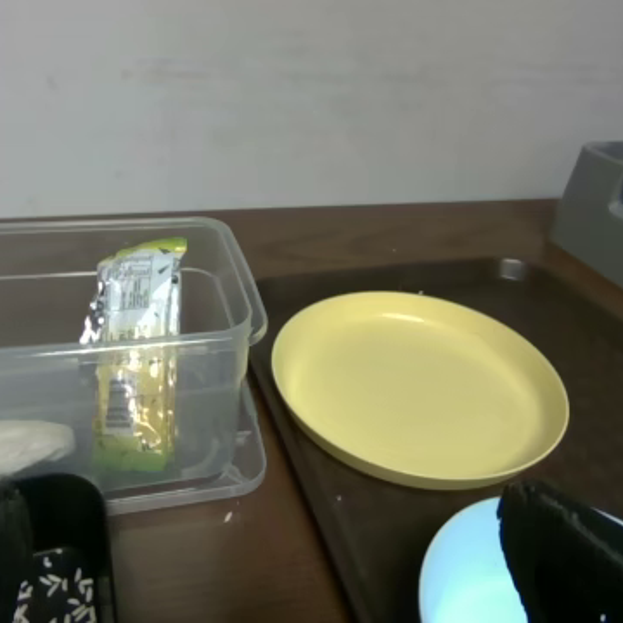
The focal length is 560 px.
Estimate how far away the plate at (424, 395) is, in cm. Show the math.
Physical span ~ 18.1 cm
Edges: (274, 347), (562, 434)
Apparent span = sqrt((562 - 274)**2 + (434 - 347)**2) = 301 px
Depth = focal length * physical span / apparent span = 560 * 18.1 / 301 = 33.7 cm
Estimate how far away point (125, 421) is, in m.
0.262
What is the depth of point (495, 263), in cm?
51.1
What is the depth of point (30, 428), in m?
0.254
